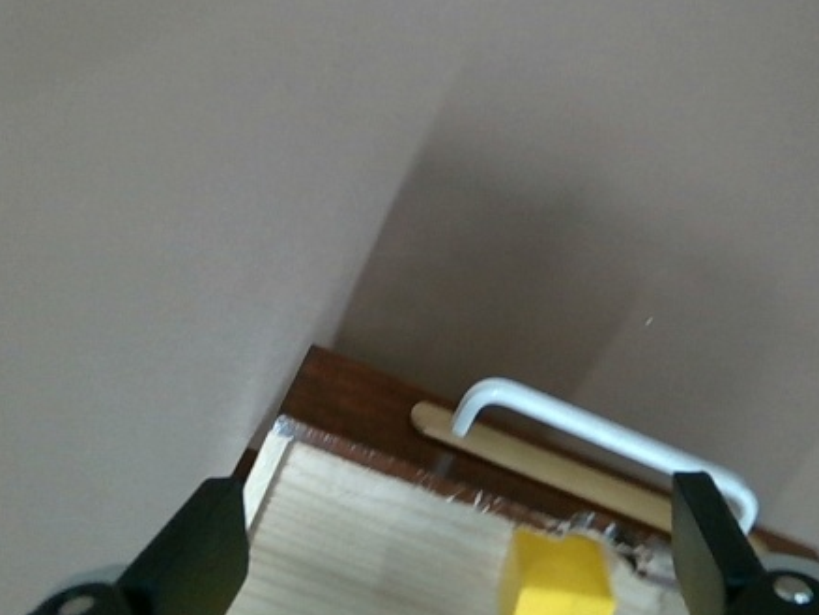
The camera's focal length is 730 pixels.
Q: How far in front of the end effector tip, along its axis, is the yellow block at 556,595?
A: 6.7 inches
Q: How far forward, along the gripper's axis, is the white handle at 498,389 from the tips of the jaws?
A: 7.1 inches
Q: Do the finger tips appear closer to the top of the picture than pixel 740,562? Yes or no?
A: Yes
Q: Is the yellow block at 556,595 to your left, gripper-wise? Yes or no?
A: No
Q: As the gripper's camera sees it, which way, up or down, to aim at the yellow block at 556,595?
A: Down
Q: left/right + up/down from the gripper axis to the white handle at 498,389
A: Right 0.3 inches and down 1.6 inches
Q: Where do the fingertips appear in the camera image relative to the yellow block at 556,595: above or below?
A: Above
